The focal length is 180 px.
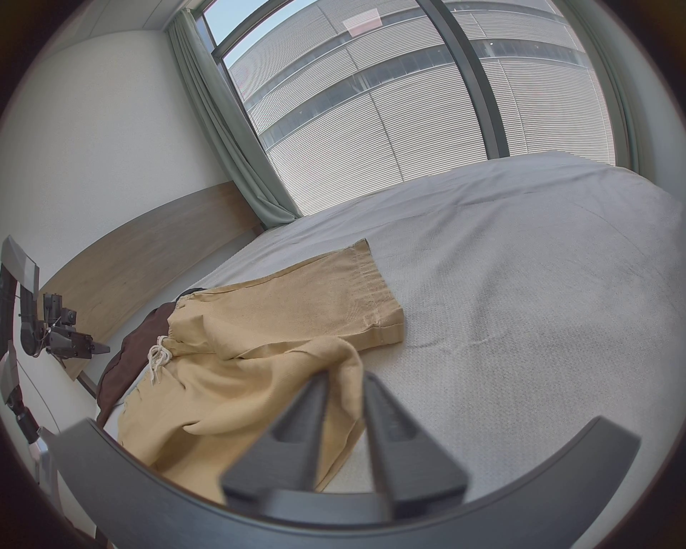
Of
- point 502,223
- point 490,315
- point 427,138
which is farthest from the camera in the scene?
point 427,138

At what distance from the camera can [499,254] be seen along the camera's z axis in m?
0.157

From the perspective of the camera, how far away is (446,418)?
74 mm

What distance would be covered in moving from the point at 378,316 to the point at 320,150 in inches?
47.83

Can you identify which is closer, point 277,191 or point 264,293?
point 264,293

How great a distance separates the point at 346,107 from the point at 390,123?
0.284 metres

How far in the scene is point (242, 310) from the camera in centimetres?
28.9

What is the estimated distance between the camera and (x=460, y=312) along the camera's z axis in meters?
0.127

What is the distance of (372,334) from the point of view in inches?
4.85

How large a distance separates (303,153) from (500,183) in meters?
1.122

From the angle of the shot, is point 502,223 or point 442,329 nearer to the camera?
point 442,329

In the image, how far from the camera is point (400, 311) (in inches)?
5.02

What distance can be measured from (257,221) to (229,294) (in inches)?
43.05

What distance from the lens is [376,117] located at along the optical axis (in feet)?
2.775

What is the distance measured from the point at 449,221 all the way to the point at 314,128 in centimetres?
114.3

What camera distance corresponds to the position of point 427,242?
0.800ft

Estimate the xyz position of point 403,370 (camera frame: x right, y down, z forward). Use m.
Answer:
(0.041, 0.063, 0.111)

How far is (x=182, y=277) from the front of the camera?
801 millimetres

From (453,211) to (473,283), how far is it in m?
0.223

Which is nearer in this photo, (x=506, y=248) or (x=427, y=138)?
(x=506, y=248)

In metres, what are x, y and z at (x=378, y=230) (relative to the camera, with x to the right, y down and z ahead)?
(0.076, -0.091, 0.368)

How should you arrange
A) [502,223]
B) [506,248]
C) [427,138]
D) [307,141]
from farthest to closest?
1. [307,141]
2. [427,138]
3. [502,223]
4. [506,248]

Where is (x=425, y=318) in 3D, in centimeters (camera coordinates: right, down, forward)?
(6.8, 3.5, 13.9)
